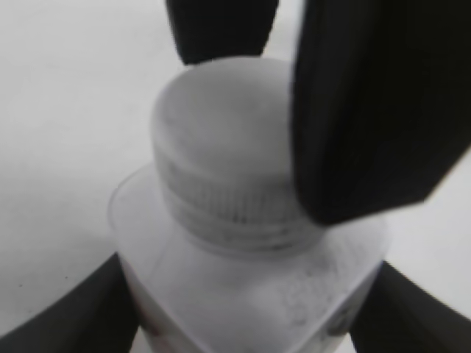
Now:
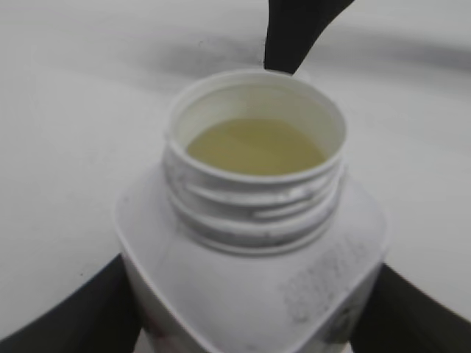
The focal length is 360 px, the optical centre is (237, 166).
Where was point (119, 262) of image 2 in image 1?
on the gripper
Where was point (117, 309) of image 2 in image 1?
on the gripper
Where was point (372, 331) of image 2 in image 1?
on the gripper
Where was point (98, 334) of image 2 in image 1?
on the gripper
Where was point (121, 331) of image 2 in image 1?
on the gripper
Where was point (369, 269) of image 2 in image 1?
on the gripper
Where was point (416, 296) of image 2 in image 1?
on the gripper
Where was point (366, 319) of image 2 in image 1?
on the gripper
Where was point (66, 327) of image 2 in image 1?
on the gripper
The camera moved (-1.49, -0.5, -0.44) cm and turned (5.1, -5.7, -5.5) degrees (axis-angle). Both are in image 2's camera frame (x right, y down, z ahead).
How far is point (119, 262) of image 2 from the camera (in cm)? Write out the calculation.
Same point in image 1: it moves with the camera, so can't triangulate
Depth ≈ 10.2 cm
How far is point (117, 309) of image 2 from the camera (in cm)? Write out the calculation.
Same point in image 1: it moves with the camera, so can't triangulate
Depth ≈ 9.2 cm
